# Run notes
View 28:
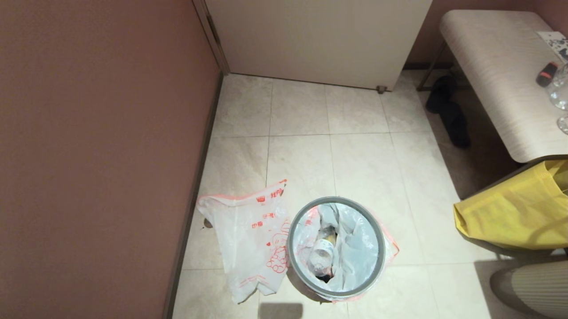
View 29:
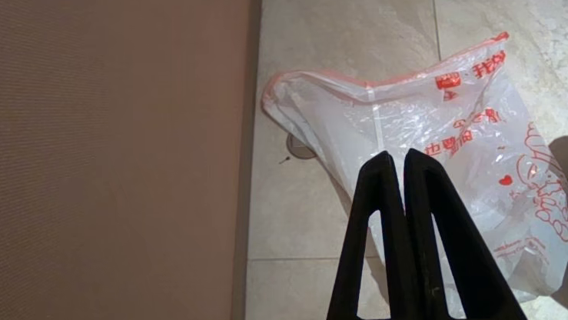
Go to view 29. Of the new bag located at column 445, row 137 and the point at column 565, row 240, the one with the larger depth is the new bag located at column 445, row 137.
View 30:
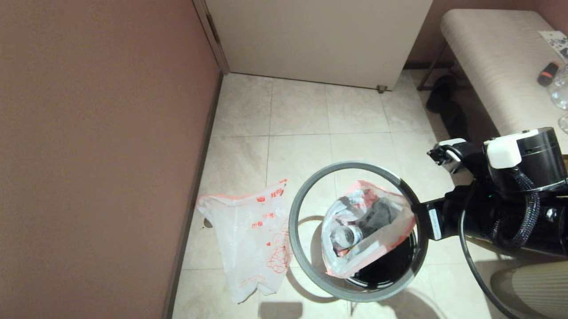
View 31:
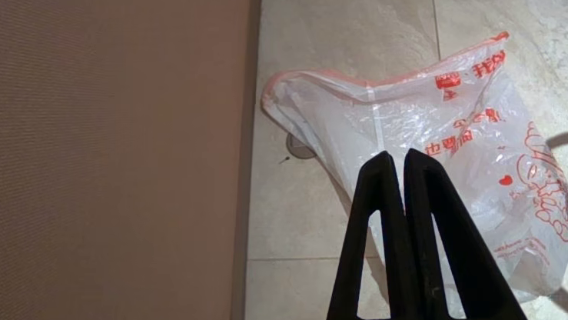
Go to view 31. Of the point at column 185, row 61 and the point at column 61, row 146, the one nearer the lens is the point at column 61, row 146.
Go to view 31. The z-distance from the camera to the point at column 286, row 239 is 70.2 cm.
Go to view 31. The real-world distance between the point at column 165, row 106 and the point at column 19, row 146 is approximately 18.9 cm.
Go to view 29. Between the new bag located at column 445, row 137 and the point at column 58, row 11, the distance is 55.0 cm.
